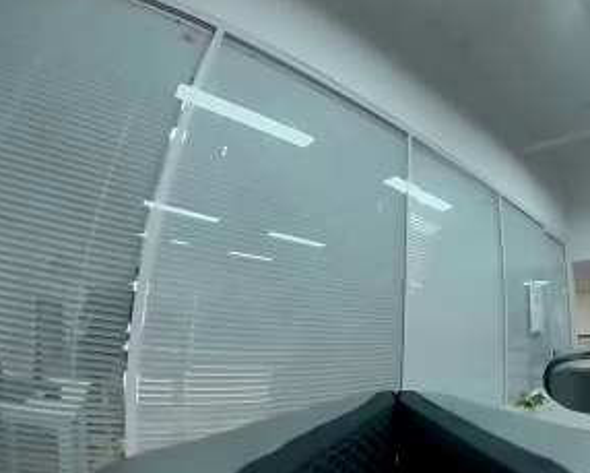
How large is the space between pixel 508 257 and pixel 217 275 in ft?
7.511

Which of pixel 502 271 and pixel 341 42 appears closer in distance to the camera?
pixel 341 42

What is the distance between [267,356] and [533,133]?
11.753 ft

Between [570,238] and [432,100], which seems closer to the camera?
[432,100]

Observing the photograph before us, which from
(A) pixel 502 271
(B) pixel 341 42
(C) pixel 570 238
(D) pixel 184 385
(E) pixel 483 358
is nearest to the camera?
(D) pixel 184 385

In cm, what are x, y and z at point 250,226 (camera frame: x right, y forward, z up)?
(-16.4, 118.6, 3.8)

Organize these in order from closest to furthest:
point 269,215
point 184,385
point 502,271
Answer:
1. point 184,385
2. point 269,215
3. point 502,271

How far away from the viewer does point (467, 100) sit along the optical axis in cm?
220.2

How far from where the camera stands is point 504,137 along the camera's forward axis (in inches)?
99.39

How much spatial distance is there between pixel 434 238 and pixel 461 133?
0.995m

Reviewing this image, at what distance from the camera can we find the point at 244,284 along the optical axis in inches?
44.74

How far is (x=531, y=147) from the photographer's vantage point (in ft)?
8.995

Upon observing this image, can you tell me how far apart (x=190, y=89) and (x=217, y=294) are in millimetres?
748

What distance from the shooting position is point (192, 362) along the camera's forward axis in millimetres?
1003

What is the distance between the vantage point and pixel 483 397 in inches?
68.38

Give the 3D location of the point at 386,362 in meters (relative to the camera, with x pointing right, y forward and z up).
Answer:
(0.416, 1.383, -0.611)

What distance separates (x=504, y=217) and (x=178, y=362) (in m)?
2.532

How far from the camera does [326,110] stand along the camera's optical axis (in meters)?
1.458

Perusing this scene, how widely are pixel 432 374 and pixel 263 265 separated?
3.740 ft

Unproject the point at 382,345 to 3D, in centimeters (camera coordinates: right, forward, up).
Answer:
(39.5, 138.4, -52.4)

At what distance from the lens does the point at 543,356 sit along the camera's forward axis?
7.591 ft

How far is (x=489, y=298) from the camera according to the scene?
6.337 ft

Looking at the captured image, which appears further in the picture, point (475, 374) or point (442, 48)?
point (442, 48)
